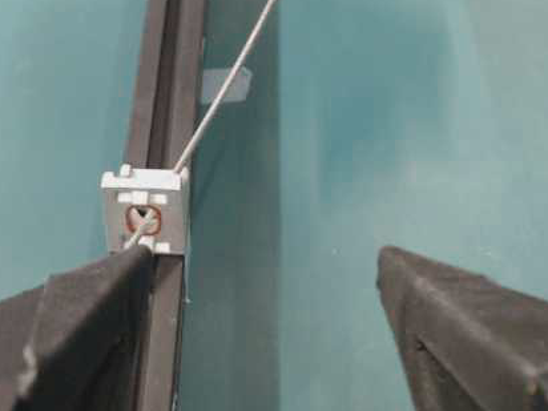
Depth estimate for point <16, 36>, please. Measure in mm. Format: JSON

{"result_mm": 316}

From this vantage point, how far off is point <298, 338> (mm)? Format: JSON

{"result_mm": 249}

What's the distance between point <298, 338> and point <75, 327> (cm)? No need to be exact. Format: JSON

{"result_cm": 16}

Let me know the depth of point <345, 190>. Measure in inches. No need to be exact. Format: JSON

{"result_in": 11}

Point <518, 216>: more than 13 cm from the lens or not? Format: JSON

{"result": true}

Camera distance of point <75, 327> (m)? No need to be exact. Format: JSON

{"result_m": 0.10}

